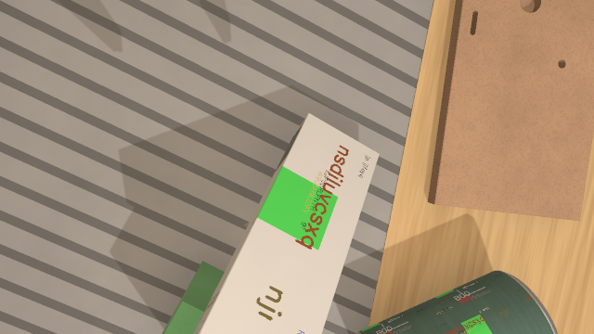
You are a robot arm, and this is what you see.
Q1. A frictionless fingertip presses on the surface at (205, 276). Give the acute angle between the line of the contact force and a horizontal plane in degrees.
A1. Roughly 0 degrees.

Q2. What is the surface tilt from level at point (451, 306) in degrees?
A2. Roughly 76 degrees.

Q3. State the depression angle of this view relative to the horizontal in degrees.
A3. Roughly 84 degrees.

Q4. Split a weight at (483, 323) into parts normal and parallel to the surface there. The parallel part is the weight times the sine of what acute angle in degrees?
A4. Roughly 43 degrees.

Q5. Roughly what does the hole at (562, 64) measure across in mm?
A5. Roughly 7mm.

